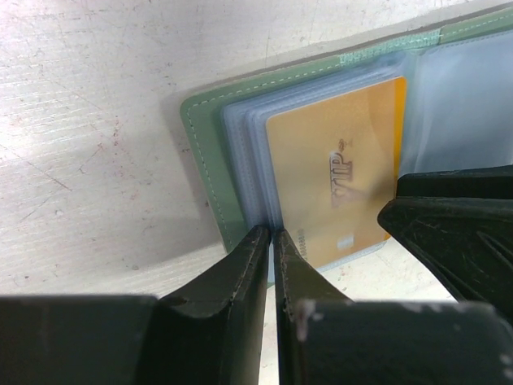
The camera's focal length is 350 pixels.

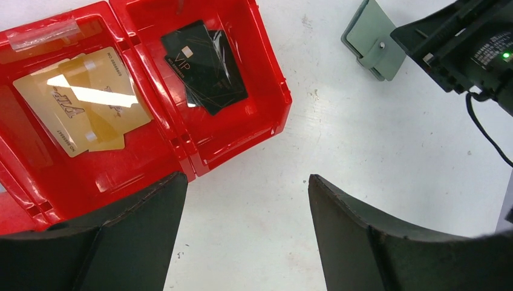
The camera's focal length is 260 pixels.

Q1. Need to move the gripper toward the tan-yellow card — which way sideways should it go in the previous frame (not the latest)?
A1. right

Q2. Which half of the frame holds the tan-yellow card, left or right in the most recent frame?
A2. left

